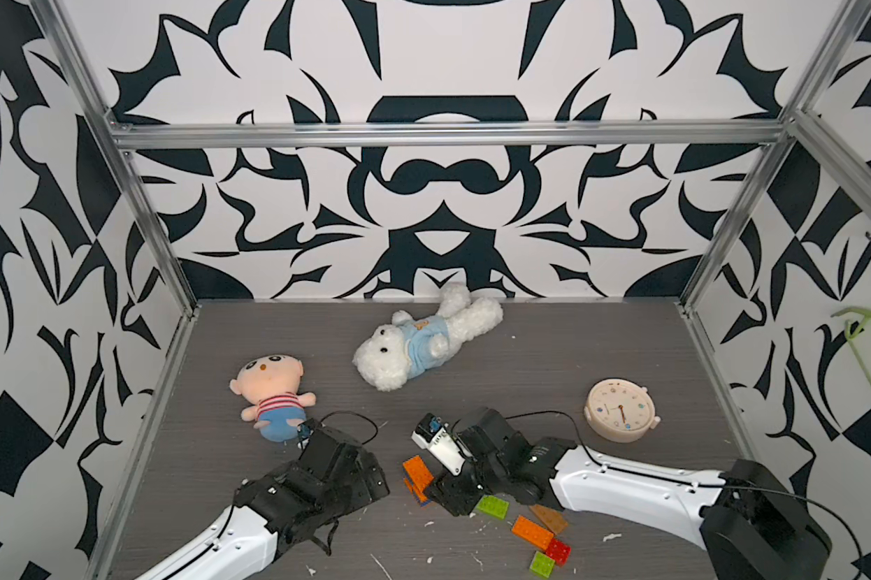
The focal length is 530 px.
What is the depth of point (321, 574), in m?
0.851
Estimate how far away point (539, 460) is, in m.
0.642
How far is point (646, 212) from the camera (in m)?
1.099
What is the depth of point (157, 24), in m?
0.819
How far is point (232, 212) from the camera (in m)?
1.089
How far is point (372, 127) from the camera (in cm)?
95.4
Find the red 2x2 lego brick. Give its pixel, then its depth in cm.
(560, 552), 85.1 cm
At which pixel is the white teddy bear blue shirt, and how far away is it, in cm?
(393, 353), 102.6 cm
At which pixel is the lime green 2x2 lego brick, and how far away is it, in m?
(542, 565), 0.838 m
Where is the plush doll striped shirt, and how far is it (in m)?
(272, 382), 0.982 m
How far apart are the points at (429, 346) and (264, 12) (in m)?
0.597
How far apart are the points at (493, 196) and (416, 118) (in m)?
0.223
